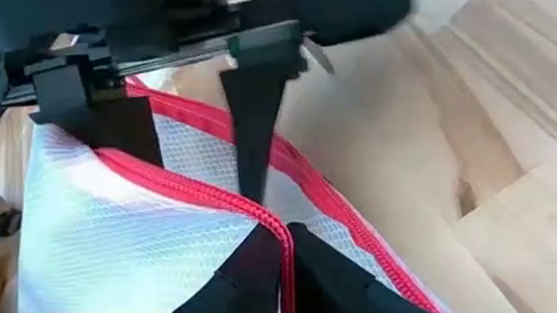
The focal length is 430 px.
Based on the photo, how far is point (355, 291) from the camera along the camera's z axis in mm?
69

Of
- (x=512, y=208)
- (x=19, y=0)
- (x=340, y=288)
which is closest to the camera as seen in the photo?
(x=340, y=288)

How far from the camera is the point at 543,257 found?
0.142 metres

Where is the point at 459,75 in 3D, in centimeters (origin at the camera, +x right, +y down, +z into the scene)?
(7.3, -3.3, 18.3)

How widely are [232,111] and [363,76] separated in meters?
0.078

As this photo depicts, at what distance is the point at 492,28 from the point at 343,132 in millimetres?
73

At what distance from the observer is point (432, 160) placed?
0.176 metres

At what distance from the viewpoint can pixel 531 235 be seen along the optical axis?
146 millimetres

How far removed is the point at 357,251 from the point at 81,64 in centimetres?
13.2

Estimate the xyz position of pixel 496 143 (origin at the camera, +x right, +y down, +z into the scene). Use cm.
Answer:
(7.9, -0.5, 16.4)

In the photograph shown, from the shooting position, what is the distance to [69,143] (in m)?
0.176

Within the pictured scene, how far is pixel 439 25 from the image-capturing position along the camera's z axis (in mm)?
197

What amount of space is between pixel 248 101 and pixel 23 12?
8.1 centimetres

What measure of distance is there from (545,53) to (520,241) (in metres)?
0.070

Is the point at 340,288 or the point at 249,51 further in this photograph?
the point at 249,51

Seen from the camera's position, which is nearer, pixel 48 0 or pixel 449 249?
pixel 48 0

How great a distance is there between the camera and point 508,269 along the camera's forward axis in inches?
5.76

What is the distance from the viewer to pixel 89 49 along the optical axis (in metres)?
0.168

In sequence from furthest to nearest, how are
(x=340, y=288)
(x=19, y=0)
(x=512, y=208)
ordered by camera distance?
1. (x=512, y=208)
2. (x=19, y=0)
3. (x=340, y=288)

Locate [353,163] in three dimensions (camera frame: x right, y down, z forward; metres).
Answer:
(0.033, 0.003, 0.198)

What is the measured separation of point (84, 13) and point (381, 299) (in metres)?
0.095

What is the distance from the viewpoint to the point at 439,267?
160mm

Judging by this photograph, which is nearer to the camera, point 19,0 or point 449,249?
point 19,0
